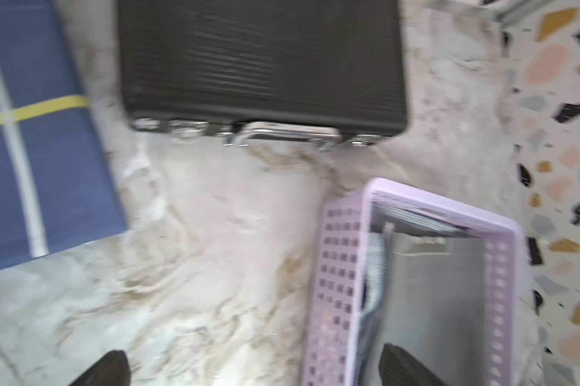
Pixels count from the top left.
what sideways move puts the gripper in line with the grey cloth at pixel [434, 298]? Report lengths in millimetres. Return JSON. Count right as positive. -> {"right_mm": 198}
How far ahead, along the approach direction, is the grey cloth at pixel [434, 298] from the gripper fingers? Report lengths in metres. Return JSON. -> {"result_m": 0.154}
